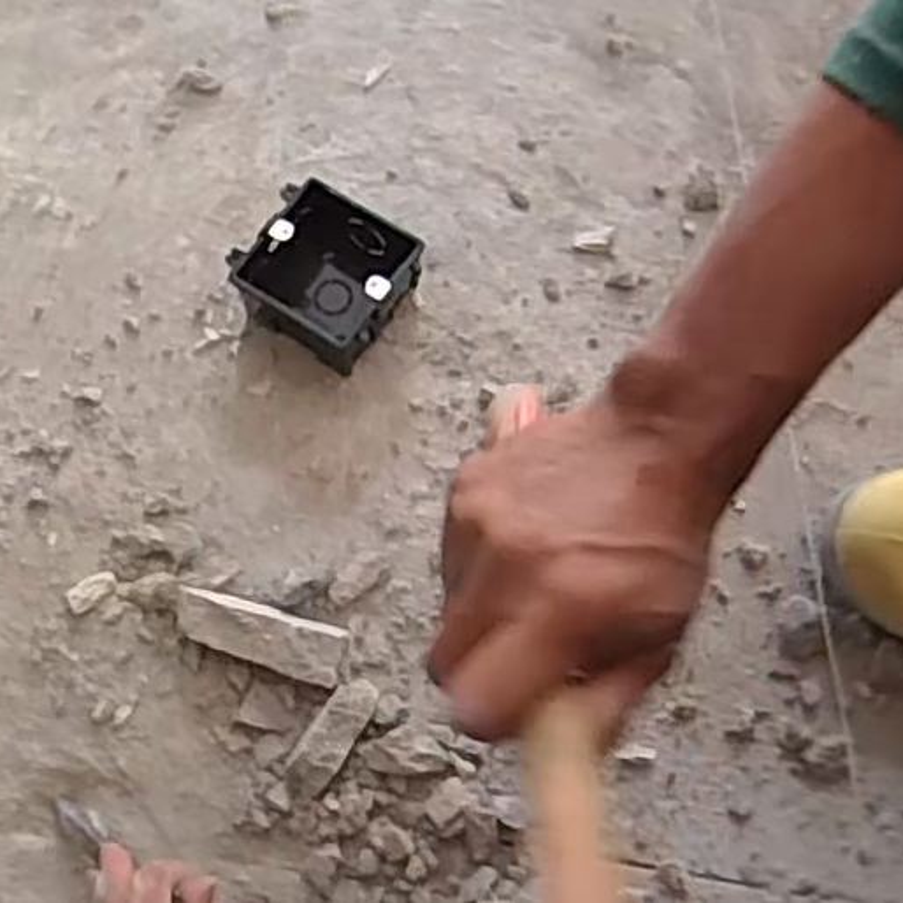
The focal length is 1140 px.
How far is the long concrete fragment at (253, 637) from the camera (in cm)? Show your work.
Edges: (176, 611), (346, 661)
Physical span ≈ 8.9 cm
Span in pixels = √((346 − 176)² + (661 − 611)²) = 177 px
Distance = focal length × physical span / span in pixels = 1140 × 8.9 / 177 = 57.3 cm
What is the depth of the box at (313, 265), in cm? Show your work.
Edges: (232, 249), (376, 340)
Physical span ≈ 9.4 cm
Span in pixels = √((376 − 232)² + (340 − 249)²) = 170 px
Distance = focal length × physical span / span in pixels = 1140 × 9.4 / 170 = 63.0 cm
